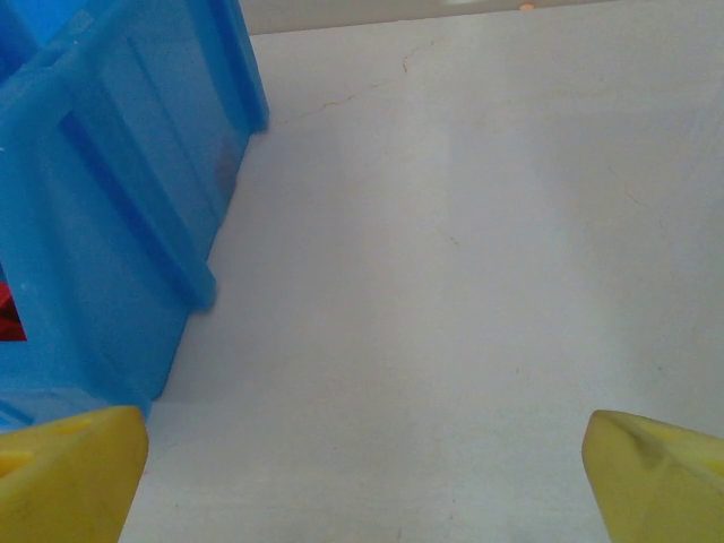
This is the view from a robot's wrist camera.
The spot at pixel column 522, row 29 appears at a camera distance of 32.8 cm.
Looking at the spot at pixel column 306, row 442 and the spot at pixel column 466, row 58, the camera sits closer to the spot at pixel column 306, row 442.
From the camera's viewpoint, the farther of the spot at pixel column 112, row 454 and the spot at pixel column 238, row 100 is the spot at pixel column 238, row 100.
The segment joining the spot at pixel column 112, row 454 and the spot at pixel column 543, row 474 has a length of 12.5 cm.
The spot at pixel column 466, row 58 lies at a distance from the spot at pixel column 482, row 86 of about 4.0 cm.
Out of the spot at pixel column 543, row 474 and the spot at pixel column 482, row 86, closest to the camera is the spot at pixel column 543, row 474.
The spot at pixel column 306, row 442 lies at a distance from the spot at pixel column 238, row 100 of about 19.8 cm.
